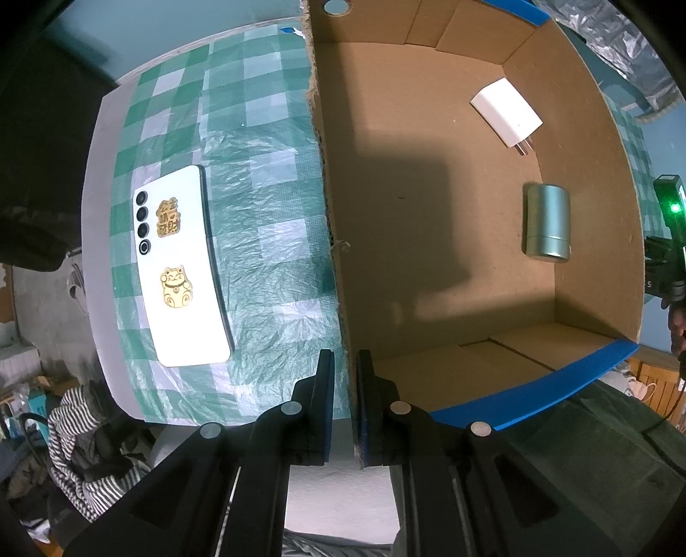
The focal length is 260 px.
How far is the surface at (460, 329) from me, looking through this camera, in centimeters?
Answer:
19.7 centimeters.
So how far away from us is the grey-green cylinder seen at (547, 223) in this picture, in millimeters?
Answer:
It's roughly 162 millimeters from the lens.
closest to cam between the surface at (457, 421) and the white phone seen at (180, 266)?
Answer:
Closer: the surface at (457, 421)
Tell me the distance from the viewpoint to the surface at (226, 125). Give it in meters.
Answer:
0.174 meters.
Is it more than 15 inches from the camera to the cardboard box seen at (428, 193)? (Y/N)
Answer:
N
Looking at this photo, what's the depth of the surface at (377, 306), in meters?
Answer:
0.191 meters, roughly.
